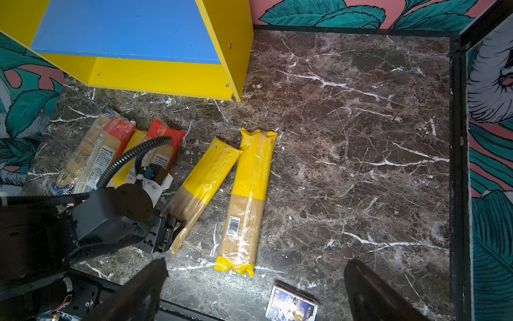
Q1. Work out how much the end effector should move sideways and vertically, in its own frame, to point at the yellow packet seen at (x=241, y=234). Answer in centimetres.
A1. Left by 3.0 cm, down by 21.7 cm

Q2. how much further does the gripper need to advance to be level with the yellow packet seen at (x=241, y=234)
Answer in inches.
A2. 9.0 in

